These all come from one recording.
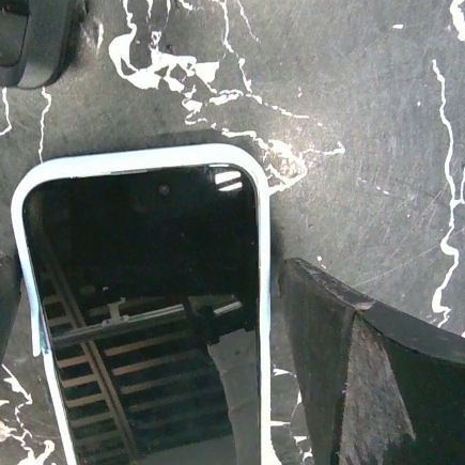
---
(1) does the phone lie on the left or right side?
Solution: left
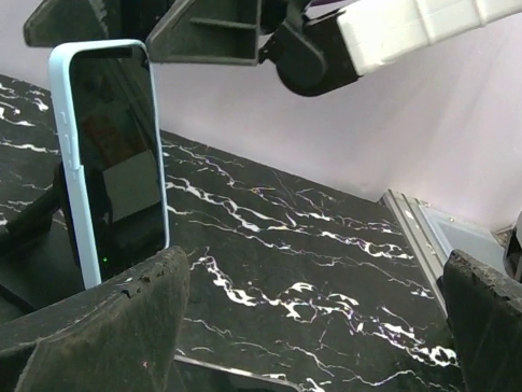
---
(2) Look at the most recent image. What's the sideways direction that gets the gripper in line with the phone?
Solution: left
